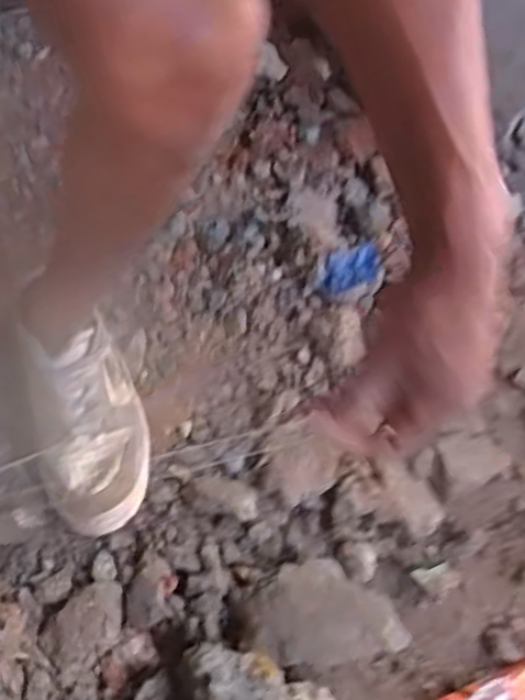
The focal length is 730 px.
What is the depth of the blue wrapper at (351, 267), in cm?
78.0
